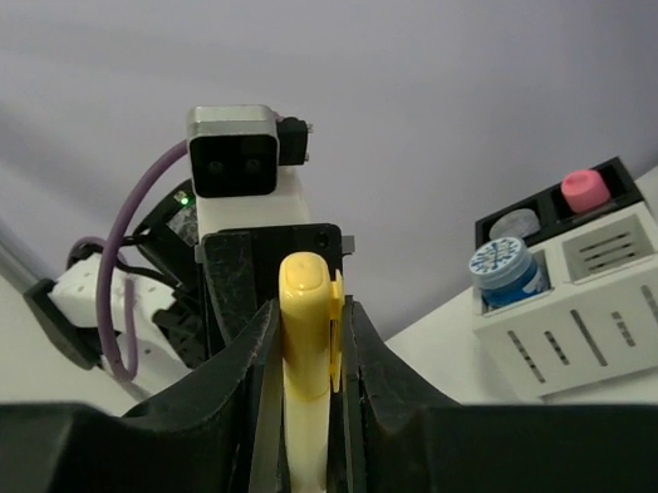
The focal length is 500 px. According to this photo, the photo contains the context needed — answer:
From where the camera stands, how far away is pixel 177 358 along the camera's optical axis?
1.266ft

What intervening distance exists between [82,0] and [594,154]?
0.752 m

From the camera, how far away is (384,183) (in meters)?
0.749

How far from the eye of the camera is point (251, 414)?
0.069 m

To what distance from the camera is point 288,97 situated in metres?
0.695

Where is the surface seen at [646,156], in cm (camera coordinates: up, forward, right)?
(13.9, 75.4, 48.9)

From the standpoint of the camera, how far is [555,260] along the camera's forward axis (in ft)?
1.640

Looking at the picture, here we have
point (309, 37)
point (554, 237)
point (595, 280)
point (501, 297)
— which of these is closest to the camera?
point (595, 280)

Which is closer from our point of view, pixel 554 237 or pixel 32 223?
pixel 554 237

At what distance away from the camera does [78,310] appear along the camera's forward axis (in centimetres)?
48.0

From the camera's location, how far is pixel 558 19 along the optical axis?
2.218ft

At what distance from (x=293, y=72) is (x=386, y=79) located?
130 millimetres

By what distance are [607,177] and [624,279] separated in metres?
0.193

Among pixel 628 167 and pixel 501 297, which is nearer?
pixel 501 297

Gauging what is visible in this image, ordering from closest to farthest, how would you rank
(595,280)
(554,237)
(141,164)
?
1. (595,280)
2. (554,237)
3. (141,164)

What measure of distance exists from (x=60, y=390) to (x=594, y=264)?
0.828m

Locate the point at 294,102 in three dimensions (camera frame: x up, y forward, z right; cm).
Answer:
(20.3, 69.8, -4.8)

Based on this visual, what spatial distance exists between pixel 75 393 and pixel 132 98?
505 millimetres

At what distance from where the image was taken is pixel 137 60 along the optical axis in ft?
2.184

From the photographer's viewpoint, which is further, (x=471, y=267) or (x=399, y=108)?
(x=399, y=108)

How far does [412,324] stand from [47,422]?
83.3 centimetres

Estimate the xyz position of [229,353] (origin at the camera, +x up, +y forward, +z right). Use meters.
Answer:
(-0.022, 0.102, -0.020)

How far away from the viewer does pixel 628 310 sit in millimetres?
442
